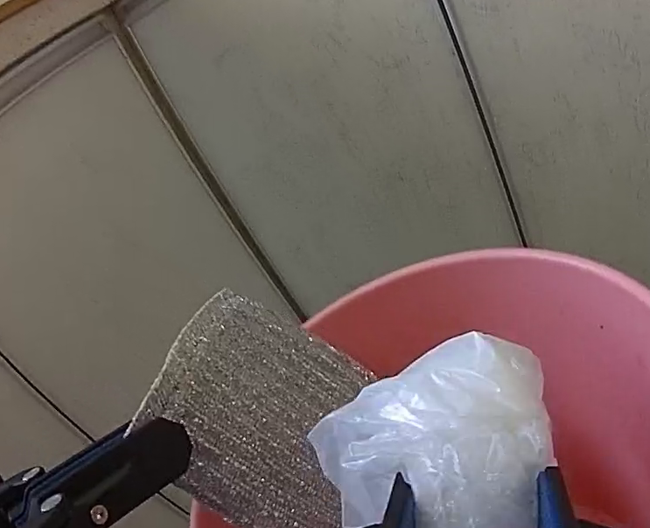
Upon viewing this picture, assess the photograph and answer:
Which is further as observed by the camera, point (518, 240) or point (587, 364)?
point (518, 240)

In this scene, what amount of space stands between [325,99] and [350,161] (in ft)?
0.279

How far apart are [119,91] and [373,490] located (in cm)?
64.0

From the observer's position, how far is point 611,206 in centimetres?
54.5

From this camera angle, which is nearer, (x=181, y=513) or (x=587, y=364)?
(x=587, y=364)

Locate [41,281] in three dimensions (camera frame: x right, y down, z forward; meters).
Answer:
(-0.308, 0.006, 0.523)

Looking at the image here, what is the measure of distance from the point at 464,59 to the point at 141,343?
475mm

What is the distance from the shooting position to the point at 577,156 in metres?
0.525

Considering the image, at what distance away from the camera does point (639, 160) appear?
0.494 metres

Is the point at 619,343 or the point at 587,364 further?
the point at 587,364

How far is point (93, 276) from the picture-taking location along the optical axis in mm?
579

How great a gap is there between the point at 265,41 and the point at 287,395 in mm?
492

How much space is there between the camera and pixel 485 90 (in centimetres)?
52.0

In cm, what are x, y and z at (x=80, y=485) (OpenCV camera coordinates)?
(-7.1, 5.6, 12.9)

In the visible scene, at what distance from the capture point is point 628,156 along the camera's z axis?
1.630ft

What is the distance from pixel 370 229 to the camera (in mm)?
705

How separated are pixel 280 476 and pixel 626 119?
48.8 centimetres

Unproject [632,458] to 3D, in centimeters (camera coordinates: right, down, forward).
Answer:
(15.4, 9.9, 23.0)

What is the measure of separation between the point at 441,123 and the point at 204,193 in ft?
1.123

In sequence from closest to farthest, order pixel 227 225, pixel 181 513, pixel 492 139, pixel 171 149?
pixel 492 139 → pixel 181 513 → pixel 171 149 → pixel 227 225

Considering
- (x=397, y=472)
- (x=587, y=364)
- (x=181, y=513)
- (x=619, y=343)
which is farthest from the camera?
(x=181, y=513)

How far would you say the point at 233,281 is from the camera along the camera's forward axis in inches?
30.13

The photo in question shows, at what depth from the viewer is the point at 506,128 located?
0.540 metres
